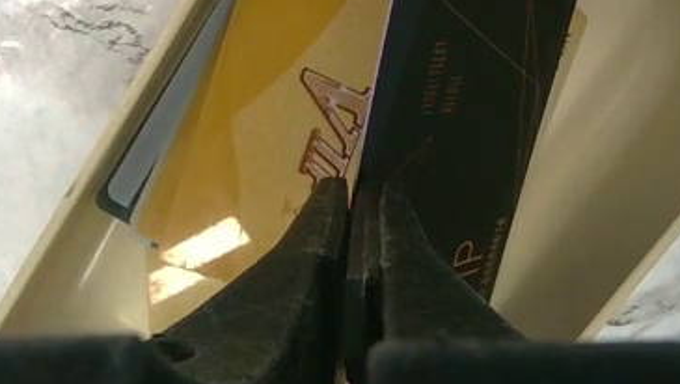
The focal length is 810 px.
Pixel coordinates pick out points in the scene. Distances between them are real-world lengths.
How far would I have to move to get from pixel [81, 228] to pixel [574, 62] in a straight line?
116 mm or so.
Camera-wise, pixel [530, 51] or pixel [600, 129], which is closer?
It's pixel [530, 51].
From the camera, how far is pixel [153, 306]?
I'd estimate 195 mm.
